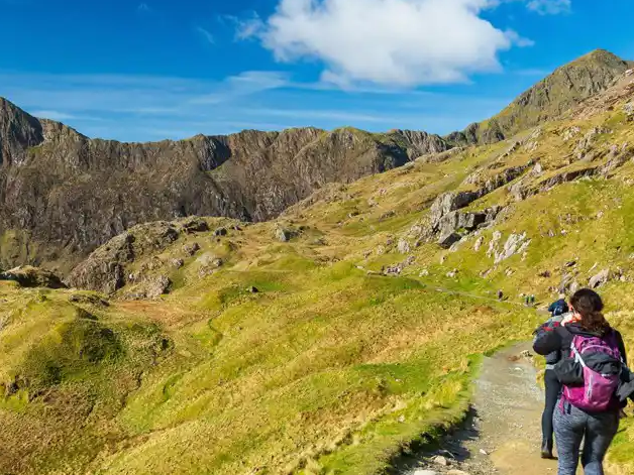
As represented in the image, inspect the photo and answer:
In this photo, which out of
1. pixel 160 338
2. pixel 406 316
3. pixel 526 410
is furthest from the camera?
pixel 160 338

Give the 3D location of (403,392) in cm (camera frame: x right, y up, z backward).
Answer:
(336, -694, -3450)

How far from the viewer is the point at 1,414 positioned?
5100 cm

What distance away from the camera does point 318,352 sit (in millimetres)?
47692

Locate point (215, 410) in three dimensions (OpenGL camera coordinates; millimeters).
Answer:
(-6350, -10352, -43666)

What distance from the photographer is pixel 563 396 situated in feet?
50.4

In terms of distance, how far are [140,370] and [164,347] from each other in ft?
13.6

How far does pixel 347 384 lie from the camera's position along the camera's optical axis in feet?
118

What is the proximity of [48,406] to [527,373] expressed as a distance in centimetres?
3457

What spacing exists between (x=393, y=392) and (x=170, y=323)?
150 ft

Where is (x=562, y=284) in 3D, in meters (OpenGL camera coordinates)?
(24.40, -5.22, -86.88)

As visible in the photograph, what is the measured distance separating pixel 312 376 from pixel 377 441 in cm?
1670

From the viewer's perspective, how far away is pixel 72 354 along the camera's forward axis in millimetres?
59953

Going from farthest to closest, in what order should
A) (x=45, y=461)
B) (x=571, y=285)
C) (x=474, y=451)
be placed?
(x=571, y=285) → (x=45, y=461) → (x=474, y=451)

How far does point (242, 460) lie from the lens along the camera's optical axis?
100 feet

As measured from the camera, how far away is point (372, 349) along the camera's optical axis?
48.1 metres

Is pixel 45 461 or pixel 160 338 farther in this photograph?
pixel 160 338

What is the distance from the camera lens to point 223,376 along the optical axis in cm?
5011

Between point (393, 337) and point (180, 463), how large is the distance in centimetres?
2018

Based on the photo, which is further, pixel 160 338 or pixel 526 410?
pixel 160 338

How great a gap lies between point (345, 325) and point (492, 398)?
77.6 feet

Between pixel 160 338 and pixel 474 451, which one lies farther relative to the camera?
pixel 160 338

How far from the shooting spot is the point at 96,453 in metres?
45.0
